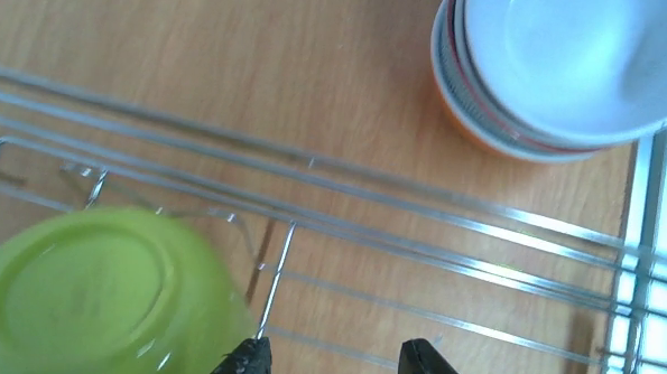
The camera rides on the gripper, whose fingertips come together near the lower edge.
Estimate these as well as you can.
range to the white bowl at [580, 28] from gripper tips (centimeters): 20.7
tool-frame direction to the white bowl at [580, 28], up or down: up
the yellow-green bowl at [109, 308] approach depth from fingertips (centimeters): 4.2
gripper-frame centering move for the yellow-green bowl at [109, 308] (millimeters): 74 left, 21 down
